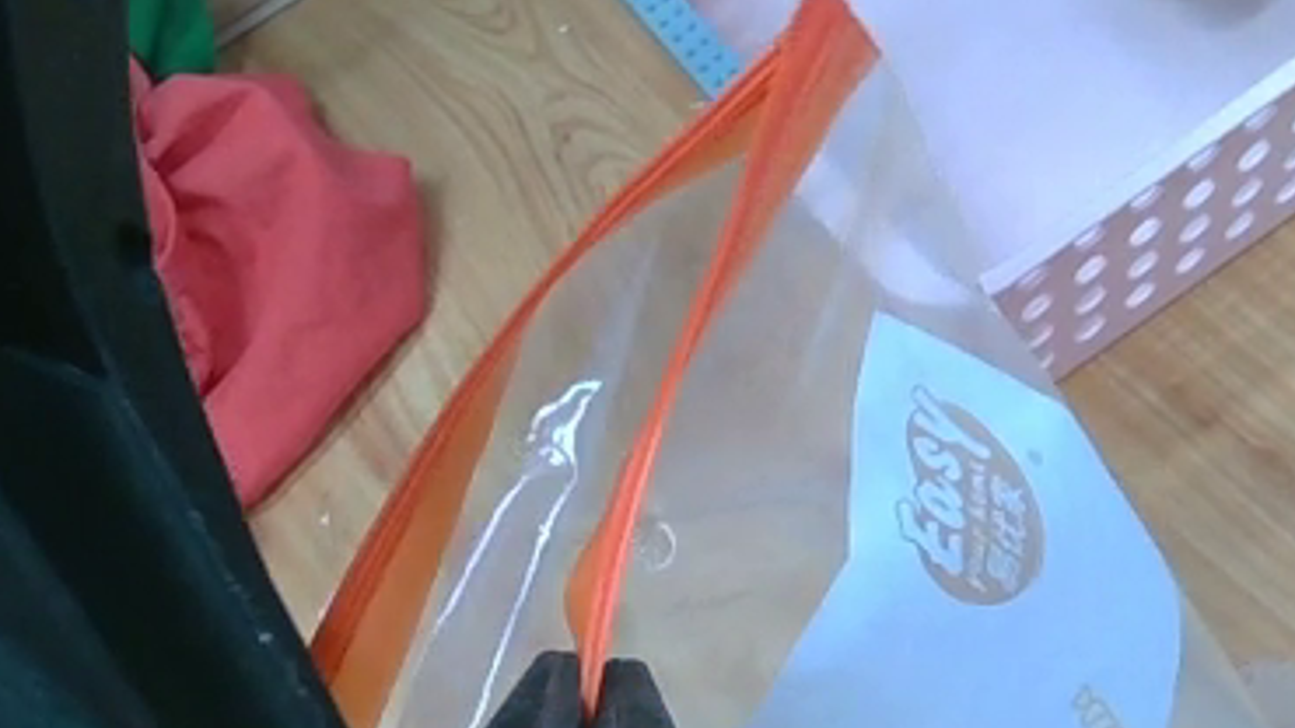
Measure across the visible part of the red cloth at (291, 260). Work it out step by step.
Actual size ≈ 11.6 cm
Edge pixels: (261, 75), (320, 434)
Size in pixels = √((320 - 261)² + (434 - 75)²) = 364 px
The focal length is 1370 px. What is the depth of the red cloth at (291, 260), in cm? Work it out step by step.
Depth = focal length × actual size / size in pixels = 1370 × 11.6 / 364 = 43.7 cm
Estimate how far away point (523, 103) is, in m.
0.45
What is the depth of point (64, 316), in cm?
14.6
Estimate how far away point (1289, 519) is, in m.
0.33
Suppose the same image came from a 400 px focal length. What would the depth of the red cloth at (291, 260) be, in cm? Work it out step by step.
Depth = focal length × actual size / size in pixels = 400 × 11.6 / 364 = 12.7 cm
